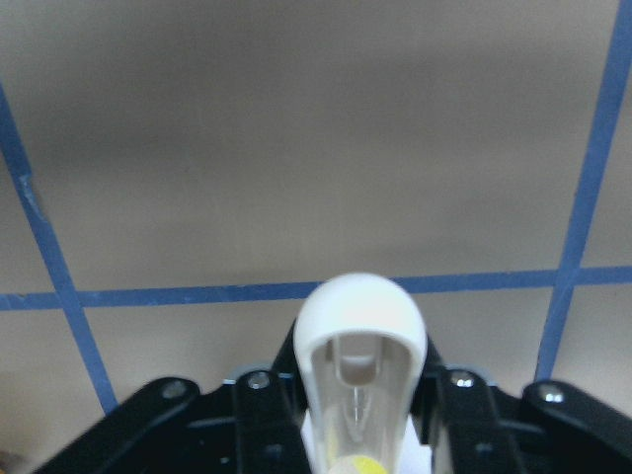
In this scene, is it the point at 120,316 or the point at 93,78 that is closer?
the point at 93,78

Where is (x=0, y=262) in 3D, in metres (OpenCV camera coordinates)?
(-0.150, 0.012, 0.214)

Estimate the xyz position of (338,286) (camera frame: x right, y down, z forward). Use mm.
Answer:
(5, 15, 133)

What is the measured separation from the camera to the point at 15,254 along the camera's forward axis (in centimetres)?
21.2

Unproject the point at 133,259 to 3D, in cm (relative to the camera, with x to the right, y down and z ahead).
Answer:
(-8.7, 1.1, 21.3)

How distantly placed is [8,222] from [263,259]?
0.12 meters

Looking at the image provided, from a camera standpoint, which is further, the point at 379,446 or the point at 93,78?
the point at 93,78

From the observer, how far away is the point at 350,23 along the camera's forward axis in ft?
0.56

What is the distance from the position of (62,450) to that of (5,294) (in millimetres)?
172

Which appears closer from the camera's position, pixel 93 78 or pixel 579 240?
pixel 93 78

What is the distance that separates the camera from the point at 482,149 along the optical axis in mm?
190

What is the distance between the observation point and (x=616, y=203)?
0.20 metres

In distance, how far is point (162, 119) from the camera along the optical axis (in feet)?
0.61

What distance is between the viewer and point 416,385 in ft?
0.42

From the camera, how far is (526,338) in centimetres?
23.1

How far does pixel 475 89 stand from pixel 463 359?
0.13 meters

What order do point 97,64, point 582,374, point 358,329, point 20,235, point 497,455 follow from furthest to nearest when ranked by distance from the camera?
point 582,374
point 20,235
point 97,64
point 358,329
point 497,455

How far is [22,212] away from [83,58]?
0.253 ft

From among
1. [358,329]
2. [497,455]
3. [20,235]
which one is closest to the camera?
[497,455]

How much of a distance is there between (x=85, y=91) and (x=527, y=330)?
9.00 inches

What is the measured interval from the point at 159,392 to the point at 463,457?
0.07 m

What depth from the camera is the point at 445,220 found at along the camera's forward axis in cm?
20.4

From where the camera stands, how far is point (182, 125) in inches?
7.34
